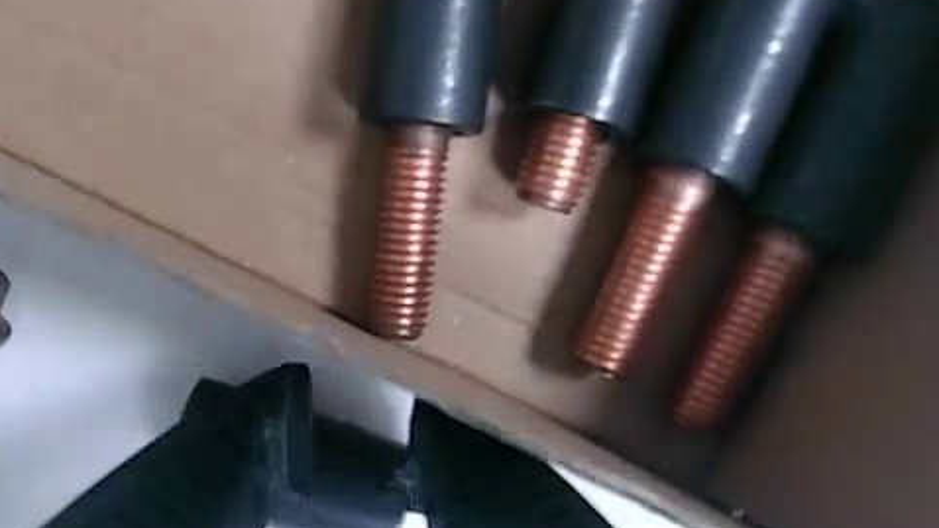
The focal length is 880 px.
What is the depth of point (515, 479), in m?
0.11
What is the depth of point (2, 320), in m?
0.13
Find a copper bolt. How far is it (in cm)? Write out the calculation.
Pixel: (664, 224)
Edge pixels: (601, 372), (686, 169)
Size in the image = √((686 - 601)² + (372 - 169)²) = 220 px
Actual size ≈ 3.0 cm
Distance from the camera = focal length · actual size / size in the image = 880 · 3.0 / 220 = 12.0 cm
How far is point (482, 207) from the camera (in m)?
0.13
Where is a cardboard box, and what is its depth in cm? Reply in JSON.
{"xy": [93, 6], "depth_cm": 12.9}
